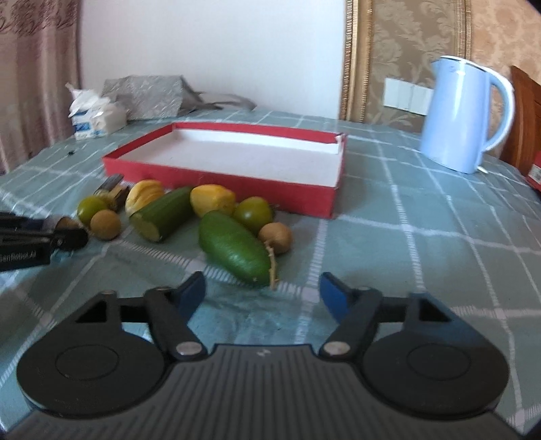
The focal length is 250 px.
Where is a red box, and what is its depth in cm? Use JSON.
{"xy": [293, 168], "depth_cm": 33.4}
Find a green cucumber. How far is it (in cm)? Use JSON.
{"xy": [224, 239], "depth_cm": 17.4}
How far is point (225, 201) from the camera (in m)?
0.206
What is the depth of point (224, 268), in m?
0.187
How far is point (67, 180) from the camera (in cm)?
32.1
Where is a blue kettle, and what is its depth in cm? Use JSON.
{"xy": [455, 129], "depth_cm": 36.9}
